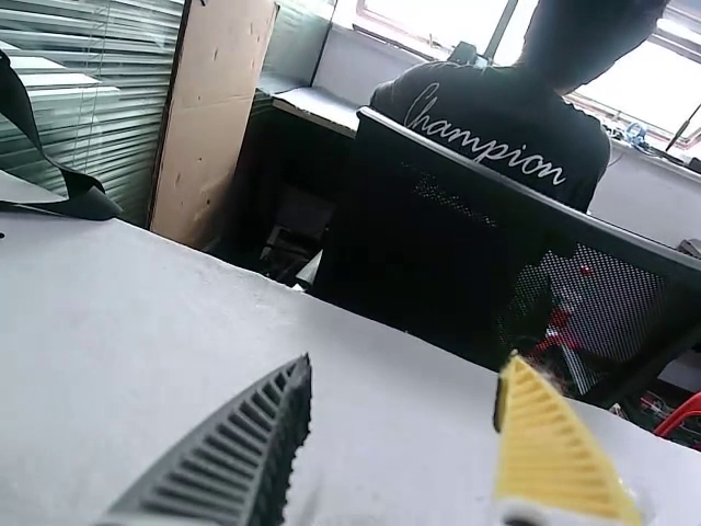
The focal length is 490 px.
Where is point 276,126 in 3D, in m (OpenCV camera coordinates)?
(-0.277, -0.500, 1.801)

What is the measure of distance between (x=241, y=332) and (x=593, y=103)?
7.985 feet

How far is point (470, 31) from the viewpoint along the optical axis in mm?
2266

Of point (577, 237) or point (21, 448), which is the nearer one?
point (21, 448)

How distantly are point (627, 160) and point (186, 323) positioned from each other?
2216 mm

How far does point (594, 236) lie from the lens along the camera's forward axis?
1.517 feet

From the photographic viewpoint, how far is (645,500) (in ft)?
1.364

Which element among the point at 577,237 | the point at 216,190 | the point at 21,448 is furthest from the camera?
the point at 216,190

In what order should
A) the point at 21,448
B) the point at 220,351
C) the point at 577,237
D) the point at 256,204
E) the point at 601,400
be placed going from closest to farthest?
the point at 21,448 → the point at 220,351 → the point at 577,237 → the point at 601,400 → the point at 256,204

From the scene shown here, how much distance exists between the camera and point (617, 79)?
7.553 feet

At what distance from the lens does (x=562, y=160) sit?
0.807 meters

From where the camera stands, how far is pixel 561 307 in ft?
1.801

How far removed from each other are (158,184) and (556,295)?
2.690ft

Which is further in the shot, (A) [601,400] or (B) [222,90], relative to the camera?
(B) [222,90]

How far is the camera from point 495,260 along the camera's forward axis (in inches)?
20.77

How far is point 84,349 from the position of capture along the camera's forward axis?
348 millimetres

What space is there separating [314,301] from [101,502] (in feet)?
0.920

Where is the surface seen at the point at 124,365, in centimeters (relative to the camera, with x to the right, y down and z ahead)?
(-16.0, 7.1, 34.8)

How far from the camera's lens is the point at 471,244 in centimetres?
52.6

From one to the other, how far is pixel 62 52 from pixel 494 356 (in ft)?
2.367

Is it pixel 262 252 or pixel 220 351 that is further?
pixel 262 252

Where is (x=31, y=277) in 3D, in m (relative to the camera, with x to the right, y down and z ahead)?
(-0.255, 0.011, 0.393)

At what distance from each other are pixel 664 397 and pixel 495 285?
2.137 meters
